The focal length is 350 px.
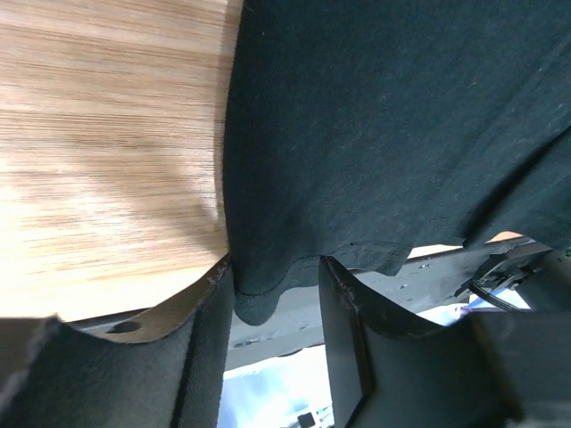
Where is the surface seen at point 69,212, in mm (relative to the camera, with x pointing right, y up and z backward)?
(-60, 1, -96)

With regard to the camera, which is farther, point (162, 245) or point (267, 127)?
point (162, 245)

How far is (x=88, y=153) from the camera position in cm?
8.5

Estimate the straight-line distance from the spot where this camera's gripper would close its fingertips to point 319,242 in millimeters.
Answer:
20

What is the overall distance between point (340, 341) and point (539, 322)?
0.191 ft

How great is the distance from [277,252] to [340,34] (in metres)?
0.085

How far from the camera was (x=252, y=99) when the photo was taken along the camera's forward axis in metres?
0.089

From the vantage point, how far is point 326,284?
0.112 m

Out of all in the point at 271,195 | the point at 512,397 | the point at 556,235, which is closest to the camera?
the point at 512,397

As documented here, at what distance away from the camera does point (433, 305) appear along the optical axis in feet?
1.104

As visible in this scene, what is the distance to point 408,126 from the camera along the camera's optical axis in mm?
120

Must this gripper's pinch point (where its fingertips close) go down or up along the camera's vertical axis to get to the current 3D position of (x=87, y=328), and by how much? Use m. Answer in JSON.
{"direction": "down", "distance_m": 0.028}

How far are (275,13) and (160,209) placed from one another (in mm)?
66

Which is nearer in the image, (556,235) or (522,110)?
(522,110)

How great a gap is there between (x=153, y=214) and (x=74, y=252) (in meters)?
0.028

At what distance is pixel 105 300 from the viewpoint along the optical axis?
5.35 inches

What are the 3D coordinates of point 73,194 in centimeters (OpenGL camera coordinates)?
(-5.7, 0.6, -9.2)

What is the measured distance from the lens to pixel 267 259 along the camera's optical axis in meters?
0.142

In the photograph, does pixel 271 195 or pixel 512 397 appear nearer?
pixel 512 397

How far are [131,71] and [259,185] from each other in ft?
0.167

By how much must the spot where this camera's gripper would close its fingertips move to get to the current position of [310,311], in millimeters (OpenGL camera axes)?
(18, -43, -74)

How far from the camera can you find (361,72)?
9.5cm

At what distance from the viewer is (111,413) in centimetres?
4.4

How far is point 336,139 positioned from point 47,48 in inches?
3.04

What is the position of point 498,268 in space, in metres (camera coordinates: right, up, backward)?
(0.186, -0.046, -0.305)

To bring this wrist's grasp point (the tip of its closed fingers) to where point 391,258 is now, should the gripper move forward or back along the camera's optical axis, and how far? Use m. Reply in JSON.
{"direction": "forward", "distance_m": 0.051}

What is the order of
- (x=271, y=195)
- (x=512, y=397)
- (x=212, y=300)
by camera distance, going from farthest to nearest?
(x=271, y=195)
(x=212, y=300)
(x=512, y=397)
